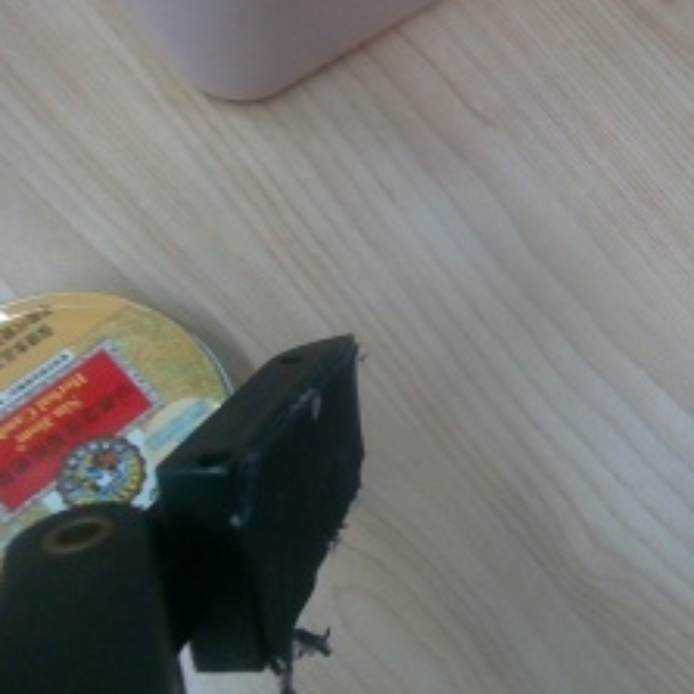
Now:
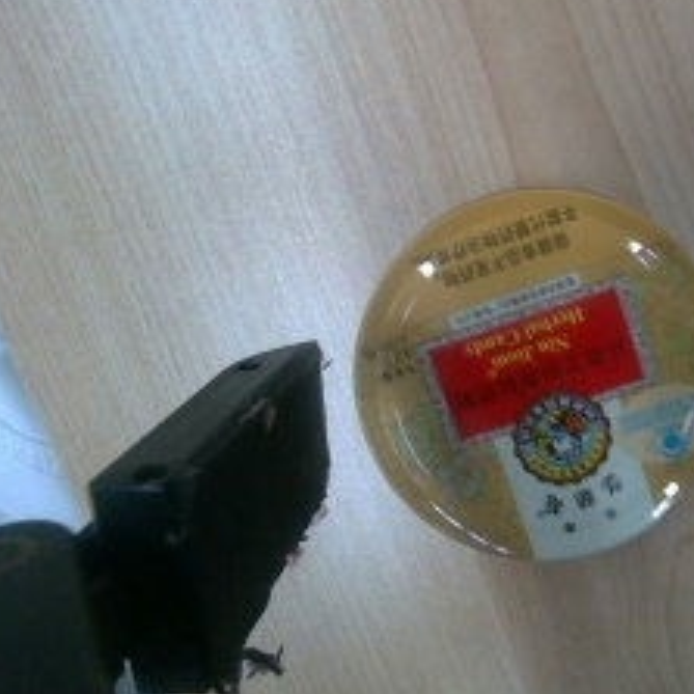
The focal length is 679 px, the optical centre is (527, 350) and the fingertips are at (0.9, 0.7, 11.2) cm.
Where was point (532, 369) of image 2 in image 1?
[56, 432]
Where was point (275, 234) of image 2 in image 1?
out of view
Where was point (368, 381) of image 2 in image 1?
out of view
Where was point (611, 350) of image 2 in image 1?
[117, 394]
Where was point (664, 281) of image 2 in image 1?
[140, 332]
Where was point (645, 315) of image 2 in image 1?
[135, 360]
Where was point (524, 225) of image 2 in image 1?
[9, 330]
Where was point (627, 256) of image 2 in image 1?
[104, 324]
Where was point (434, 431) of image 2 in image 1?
out of view
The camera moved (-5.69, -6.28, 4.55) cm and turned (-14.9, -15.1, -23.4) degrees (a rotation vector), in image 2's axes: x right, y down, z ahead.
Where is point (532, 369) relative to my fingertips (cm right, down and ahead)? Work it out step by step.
Same point in image 1: (56, 432)
Lens distortion: small
Corrected for the turn = (56, 432) rotated by (14.9, 15.1, 23.4) degrees = (310, 117)
Disparity in y = 117 − 369 = -252 px
Pixels from centre = 117 − 350 = -233 px
Depth = (focal length × move down − pixels from centre × move ahead) ÷ disparity = (679 × (-6.28) − (-233) × 4.55) ÷ (-252) = (-4264.12 − (-1060.15)) ÷ (-252) = -3203.97 ÷ (-252) = 12.7 cm
Right of the camera = (x − centre x) × depth ÷ focal length = (532 − 527) × 12.7 ÷ 679 = 0.1 cm
Down from the camera = (y − centre y) × depth ÷ focal length = (369 − 350) × 12.7 ÷ 679 = 0.4 cm
Offset = (right, down, depth) − fingertips = (0.1, 0.4, 12.7) − (0.9, 0.7, 11.2) = (-0.8, -0.3, 1.5) cm
Would the fingertips close on that exact spot? maybe
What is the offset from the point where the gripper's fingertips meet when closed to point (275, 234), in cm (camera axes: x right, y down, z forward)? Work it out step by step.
Same point in image 1: out of view, so can't triangulate
Depth by eye ≈ 14.4 cm
Right of the camera = (x − centre x) × depth ÷ focal length = (275 − 527) × 14.4 ÷ 679 = -5.3 cm
Down from the camera = (y − centre y) × depth ÷ focal length = (234 − 350) × 14.4 ÷ 679 = -2.5 cm
Offset = (right, down, depth) − fingertips = (-5.3, -2.5, 14.4) − (0.9, 0.7, 11.2) = (-6.2, -3.2, 3.2) cm
Would the fingertips close on that exact spot? no
